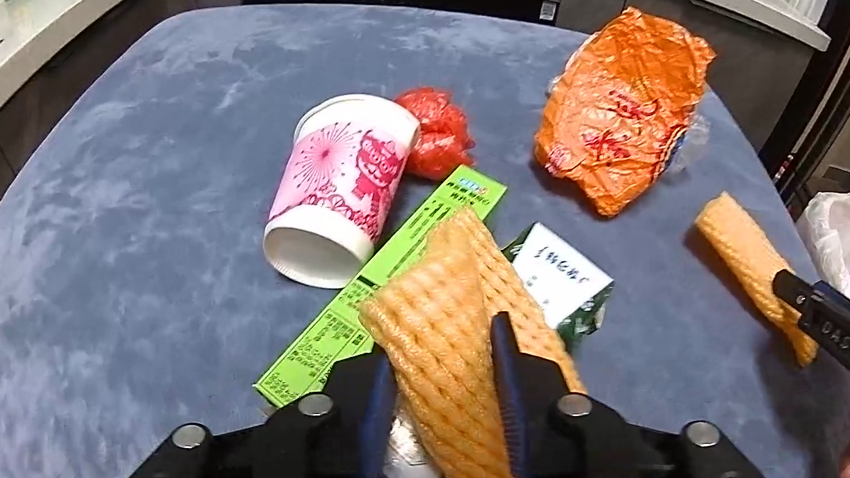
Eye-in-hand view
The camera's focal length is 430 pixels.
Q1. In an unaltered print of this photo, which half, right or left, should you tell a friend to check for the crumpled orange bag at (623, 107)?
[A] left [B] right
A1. B

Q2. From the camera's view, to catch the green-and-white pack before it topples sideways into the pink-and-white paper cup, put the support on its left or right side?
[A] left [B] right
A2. A

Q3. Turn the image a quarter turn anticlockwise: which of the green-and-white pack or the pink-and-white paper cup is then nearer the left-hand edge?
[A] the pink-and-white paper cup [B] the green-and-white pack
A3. A

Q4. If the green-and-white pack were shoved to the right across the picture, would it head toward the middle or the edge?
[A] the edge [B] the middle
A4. A

